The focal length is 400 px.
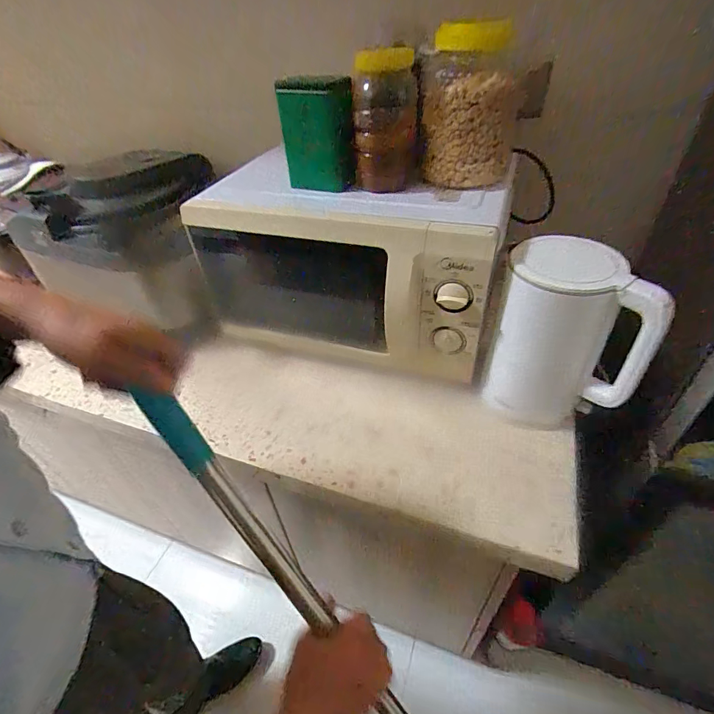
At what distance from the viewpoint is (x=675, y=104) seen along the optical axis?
60.0 cm

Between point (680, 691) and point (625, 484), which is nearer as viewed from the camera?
point (625, 484)

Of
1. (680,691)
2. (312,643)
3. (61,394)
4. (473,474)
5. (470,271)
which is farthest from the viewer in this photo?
(680,691)

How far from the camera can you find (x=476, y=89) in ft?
1.66

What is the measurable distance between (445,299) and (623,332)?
210mm

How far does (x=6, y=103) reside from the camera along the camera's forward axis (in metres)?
0.91

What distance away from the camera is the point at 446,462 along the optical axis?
55.7 cm

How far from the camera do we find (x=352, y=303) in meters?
0.63

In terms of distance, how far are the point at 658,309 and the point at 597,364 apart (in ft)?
0.33

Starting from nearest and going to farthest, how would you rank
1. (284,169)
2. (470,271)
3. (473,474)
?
(470,271) < (473,474) < (284,169)

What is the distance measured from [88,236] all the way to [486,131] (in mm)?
652

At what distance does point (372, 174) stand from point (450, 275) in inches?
8.67

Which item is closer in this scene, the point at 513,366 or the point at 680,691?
the point at 513,366

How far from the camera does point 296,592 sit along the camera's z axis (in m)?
0.39

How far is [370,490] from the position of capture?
1.739 feet

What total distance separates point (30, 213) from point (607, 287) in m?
0.87

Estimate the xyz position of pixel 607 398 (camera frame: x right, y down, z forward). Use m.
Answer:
(0.320, 0.053, 0.514)

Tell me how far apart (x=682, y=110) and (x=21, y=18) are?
4.076 feet

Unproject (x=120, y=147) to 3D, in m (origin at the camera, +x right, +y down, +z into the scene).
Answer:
(-0.517, -0.458, 0.875)

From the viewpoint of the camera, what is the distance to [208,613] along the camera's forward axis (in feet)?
4.37

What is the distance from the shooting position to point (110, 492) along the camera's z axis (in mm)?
1005

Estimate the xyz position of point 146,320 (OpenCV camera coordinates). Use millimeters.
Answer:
(-378, -65, 720)

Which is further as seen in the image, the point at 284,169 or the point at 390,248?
the point at 284,169
